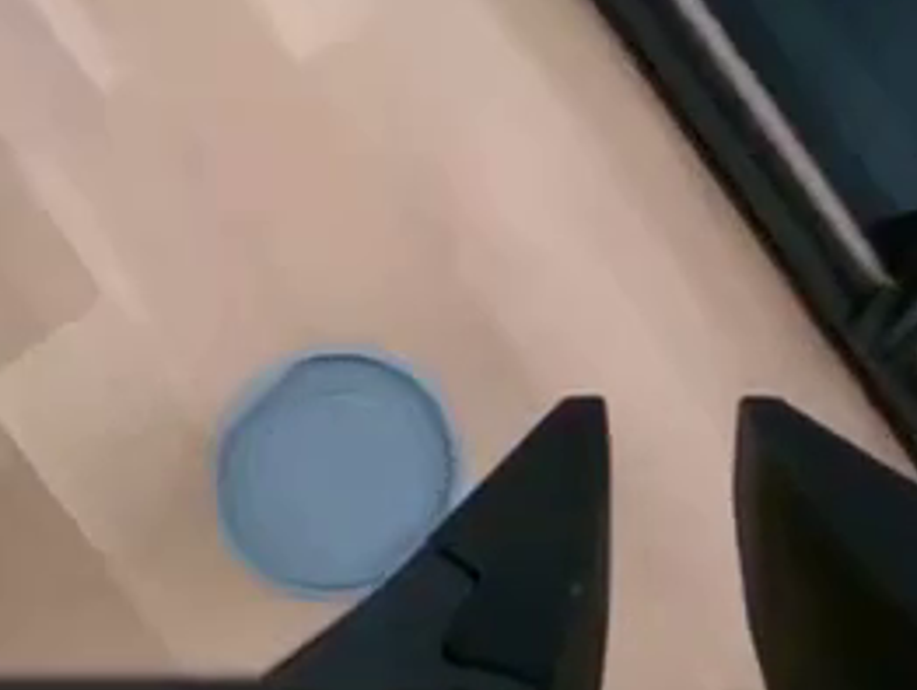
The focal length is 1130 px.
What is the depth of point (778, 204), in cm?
41.7
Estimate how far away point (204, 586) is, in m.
0.356
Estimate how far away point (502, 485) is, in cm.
8.6
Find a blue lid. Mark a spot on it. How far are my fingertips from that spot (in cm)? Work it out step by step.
Where the fingertips would meet: pixel (664, 472), depth ~ 10.9 cm
Blue lid: pixel (337, 471), depth ~ 29.3 cm
Forward = object depth - fingertip depth = 29.3 - 10.9 = 18.4 cm
Right of the fingertips ~ -6.7 cm
Down from the fingertips ~ 3.1 cm
Distance = sqrt(forward**2 + right**2 + down**2) = sqrt(18.4**2 + (-6.7)**2 + 3.1**2) = 19.8 cm
